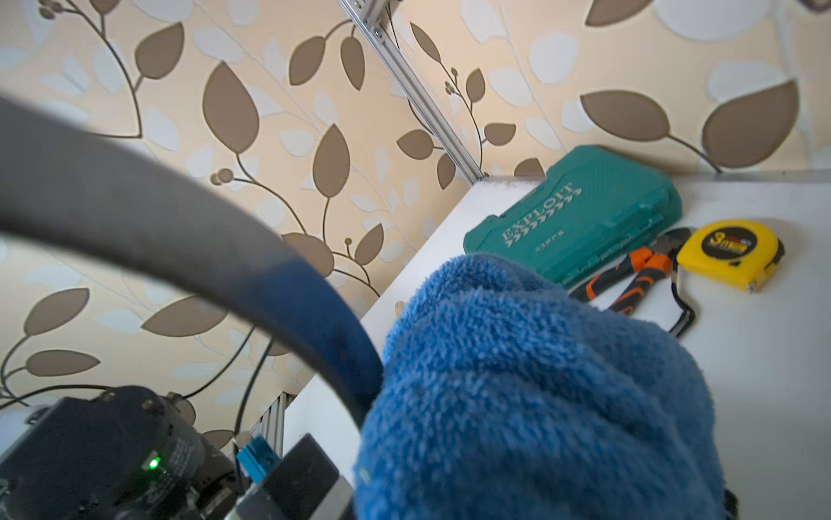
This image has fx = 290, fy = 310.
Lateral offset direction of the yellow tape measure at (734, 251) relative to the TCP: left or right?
Right
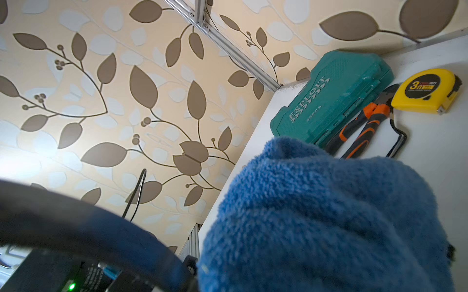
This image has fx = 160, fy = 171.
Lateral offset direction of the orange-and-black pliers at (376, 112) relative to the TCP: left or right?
Right
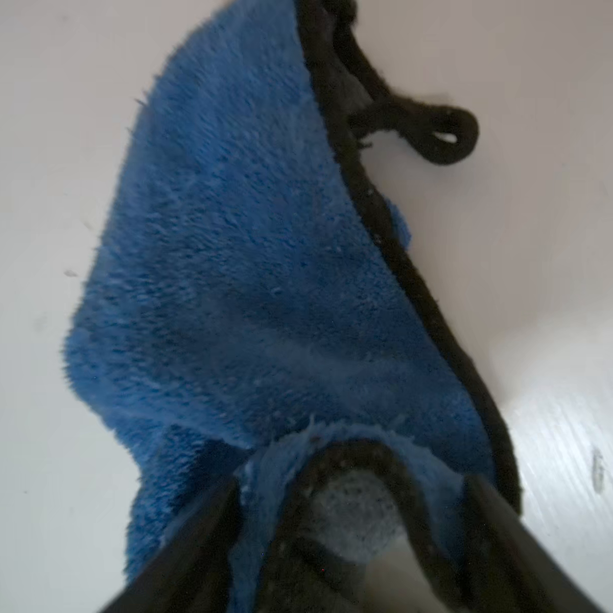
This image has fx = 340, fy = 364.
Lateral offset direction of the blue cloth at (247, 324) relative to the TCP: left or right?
Left
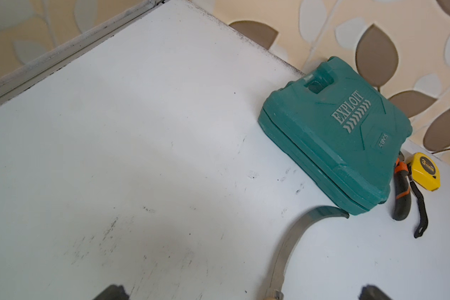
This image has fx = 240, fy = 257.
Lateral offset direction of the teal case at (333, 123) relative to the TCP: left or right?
Right
